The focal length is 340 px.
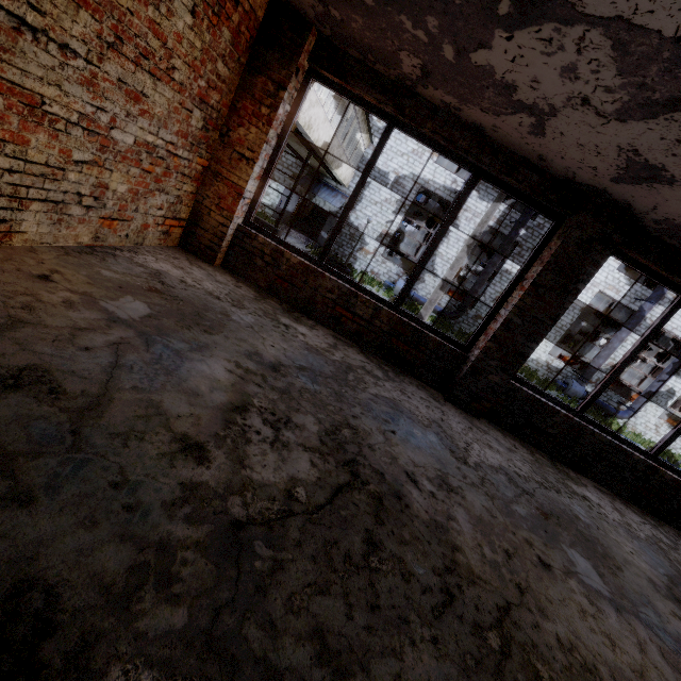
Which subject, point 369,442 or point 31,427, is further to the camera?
point 369,442

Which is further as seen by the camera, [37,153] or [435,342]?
[435,342]

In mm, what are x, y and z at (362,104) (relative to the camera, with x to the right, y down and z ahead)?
(284, -3069, 4434)

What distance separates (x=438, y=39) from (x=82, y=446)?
13.3 ft

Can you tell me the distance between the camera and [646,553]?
153 inches

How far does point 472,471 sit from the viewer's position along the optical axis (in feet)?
11.4

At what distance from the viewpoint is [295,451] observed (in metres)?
2.35

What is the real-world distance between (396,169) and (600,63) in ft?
71.6

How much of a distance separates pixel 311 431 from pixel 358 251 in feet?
72.9

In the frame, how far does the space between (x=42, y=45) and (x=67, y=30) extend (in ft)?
0.73

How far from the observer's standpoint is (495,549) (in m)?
2.54

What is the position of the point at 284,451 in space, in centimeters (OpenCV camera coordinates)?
(-38, 75, 230)

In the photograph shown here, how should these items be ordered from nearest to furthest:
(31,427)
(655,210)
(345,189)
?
1. (31,427)
2. (655,210)
3. (345,189)

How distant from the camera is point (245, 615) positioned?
1.35 m

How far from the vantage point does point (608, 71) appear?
7.72 ft

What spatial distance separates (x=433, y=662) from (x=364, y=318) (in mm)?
3933

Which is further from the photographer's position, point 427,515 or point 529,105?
point 529,105

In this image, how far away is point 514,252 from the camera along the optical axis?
22.4m

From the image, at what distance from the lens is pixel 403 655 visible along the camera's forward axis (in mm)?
1528

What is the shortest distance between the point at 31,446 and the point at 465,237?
24.3m

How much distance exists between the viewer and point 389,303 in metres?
5.07

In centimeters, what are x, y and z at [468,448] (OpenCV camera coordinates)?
(148, 125, 393)

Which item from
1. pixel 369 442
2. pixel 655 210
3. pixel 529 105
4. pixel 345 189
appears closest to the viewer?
pixel 369 442
